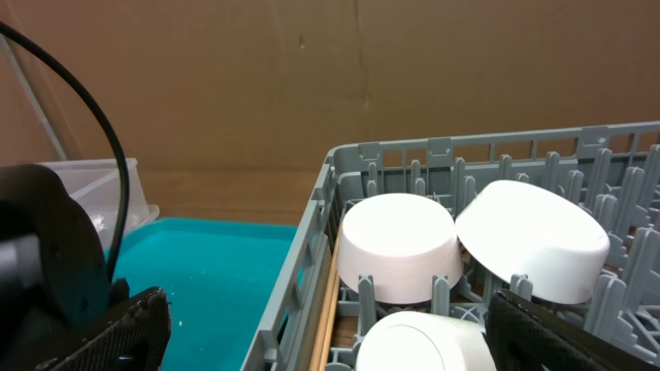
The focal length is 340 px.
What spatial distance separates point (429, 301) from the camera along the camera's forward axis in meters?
0.27

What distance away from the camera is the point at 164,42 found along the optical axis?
2.117 ft

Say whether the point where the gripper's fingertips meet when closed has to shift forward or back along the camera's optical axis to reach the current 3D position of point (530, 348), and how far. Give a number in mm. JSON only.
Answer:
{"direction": "back", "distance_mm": 19}

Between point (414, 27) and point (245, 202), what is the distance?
15.31 inches

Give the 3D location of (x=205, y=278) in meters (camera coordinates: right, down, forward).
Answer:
(-0.144, 0.113, 0.396)

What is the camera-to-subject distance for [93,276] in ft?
0.49

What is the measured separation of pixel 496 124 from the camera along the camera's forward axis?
53.2 centimetres

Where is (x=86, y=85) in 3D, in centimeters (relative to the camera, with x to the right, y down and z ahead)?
(-54.9, -22.6, 75.5)

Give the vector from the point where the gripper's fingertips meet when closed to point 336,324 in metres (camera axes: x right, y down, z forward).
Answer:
(0.009, 0.096, 0.218)

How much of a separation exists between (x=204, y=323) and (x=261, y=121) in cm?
41.6

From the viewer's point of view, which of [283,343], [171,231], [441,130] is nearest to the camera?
[283,343]

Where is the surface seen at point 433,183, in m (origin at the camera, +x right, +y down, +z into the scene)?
(0.148, 0.000, 0.465)

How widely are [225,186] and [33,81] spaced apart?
1.976ft

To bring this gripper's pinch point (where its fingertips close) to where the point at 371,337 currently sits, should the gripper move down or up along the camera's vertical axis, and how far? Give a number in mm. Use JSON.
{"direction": "down", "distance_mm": 42}

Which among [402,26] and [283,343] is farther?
[402,26]

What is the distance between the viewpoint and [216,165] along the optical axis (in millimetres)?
739

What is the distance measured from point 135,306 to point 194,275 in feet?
1.16

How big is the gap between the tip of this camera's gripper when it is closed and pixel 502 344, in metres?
0.05

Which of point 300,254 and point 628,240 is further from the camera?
point 628,240

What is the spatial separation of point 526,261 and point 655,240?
0.10 metres

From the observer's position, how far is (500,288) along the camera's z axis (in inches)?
10.75

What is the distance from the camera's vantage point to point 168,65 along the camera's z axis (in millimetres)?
666

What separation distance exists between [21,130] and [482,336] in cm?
110.6

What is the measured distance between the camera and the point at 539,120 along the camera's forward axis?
0.51 metres

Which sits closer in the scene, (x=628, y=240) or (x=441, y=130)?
(x=628, y=240)

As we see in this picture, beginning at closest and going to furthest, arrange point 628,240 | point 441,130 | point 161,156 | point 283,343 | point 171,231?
point 283,343
point 628,240
point 171,231
point 441,130
point 161,156

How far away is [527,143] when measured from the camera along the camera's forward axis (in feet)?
1.49
